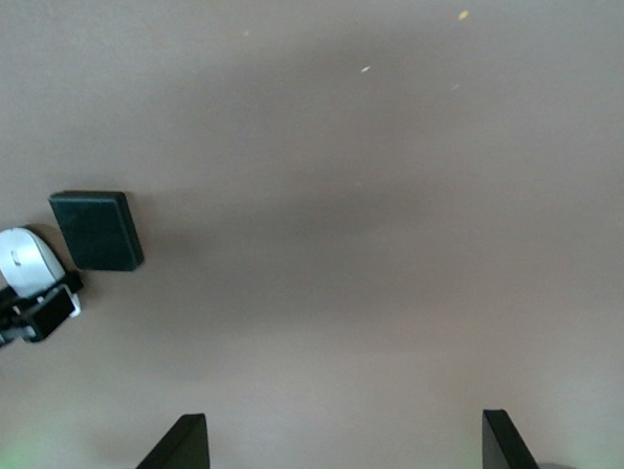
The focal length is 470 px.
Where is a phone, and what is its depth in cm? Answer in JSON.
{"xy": [96, 229], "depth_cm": 45.2}
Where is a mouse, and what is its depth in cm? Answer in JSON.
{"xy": [18, 261], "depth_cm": 48.9}
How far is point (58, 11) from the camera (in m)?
0.373
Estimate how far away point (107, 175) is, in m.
0.444
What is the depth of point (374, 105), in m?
0.378
